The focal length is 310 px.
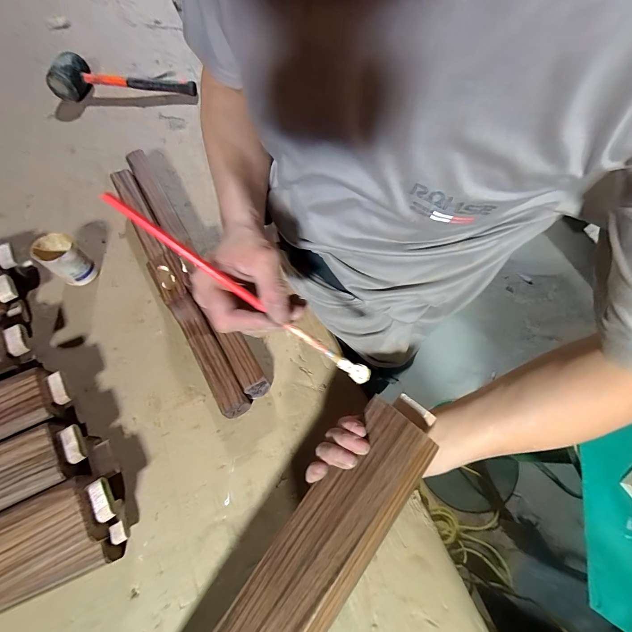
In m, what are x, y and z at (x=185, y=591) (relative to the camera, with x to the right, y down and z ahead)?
(-0.167, 0.352, 0.396)

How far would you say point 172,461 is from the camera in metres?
0.459

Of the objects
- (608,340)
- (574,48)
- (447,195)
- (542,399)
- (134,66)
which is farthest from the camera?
(134,66)

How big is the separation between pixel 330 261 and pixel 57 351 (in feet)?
1.619

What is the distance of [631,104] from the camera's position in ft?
0.477

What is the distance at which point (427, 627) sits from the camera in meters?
0.377

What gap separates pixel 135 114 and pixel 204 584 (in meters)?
1.008

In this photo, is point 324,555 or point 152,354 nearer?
point 324,555

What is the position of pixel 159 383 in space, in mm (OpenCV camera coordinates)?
(-257, 111, 509)

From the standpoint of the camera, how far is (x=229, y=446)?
1.524 feet

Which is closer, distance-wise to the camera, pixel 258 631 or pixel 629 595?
pixel 258 631

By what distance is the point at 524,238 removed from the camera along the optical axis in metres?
0.303

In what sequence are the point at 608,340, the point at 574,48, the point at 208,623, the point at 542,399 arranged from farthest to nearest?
the point at 208,623, the point at 542,399, the point at 608,340, the point at 574,48

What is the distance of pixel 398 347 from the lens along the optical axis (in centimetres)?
44.0

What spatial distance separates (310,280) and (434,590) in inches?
16.65

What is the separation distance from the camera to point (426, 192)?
225 mm

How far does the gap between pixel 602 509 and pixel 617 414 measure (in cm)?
31.4

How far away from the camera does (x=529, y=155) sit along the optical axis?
0.587 feet

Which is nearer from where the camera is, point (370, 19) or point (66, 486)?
point (370, 19)

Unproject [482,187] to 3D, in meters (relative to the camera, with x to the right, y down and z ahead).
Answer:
(0.111, -0.086, 0.207)

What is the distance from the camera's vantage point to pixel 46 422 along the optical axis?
1.362 ft

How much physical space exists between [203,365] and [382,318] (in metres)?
0.275

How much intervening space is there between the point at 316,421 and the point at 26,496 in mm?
372
